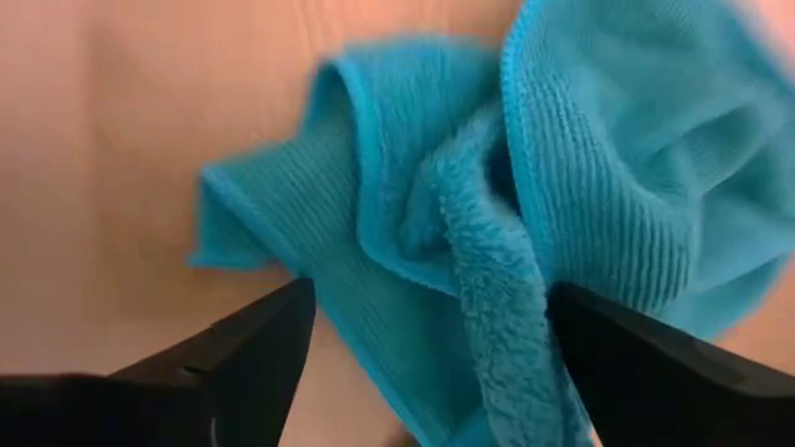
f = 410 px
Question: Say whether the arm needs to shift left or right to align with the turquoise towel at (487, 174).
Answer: right

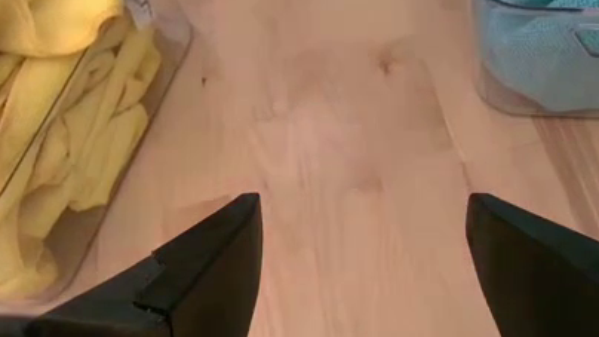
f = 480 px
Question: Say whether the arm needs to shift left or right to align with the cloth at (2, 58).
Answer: left

